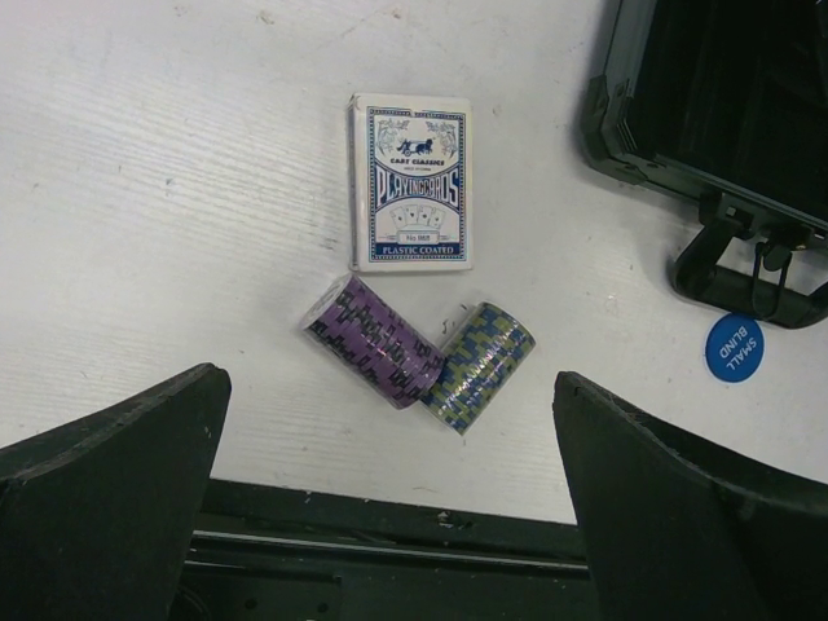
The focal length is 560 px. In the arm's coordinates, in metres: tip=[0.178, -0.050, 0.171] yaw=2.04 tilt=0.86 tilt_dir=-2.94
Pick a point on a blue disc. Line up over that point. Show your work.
Blue disc: pixel (735, 339)
Where the gripper would land: (318, 333)
Error right in the image ≈ 0.295 m
Error up in the image ≈ -0.013 m
Image right, in the arm's axes = (cos(yaw), sin(yaw)) = (cos(2.04), sin(2.04)) = (-0.452, 0.892)
Image up, in the arm's axes = (-sin(yaw), cos(yaw)) = (-0.892, -0.452)
Move = error right · image right + error up · image up = 0.295 · (-0.452, 0.892) + (-0.013) · (-0.892, -0.452) = (-0.122, 0.269) m
New position = tip + move = (0.178, -0.050) + (-0.122, 0.269) = (0.056, 0.219) m
Distance to move = √((-0.122)² + 0.269²) = 0.295 m
Already lined up (within 0.02 m)? 0.295 ≥ 0.02, so no
